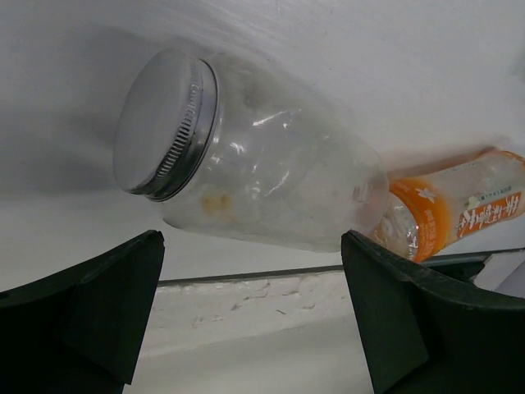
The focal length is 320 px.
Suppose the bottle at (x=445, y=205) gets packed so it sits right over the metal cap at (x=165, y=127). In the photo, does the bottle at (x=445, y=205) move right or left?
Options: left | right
left

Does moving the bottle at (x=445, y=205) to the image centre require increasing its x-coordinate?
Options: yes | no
no

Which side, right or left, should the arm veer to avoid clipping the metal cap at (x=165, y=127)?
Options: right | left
right

